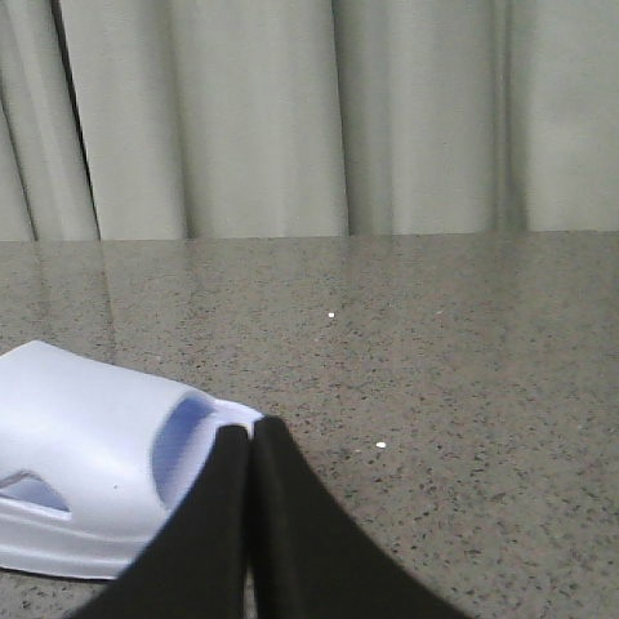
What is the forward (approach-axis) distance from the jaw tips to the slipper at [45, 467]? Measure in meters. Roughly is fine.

0.09 meters.

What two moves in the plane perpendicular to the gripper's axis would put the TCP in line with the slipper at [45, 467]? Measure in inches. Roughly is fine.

3 inches left, 3 inches down.

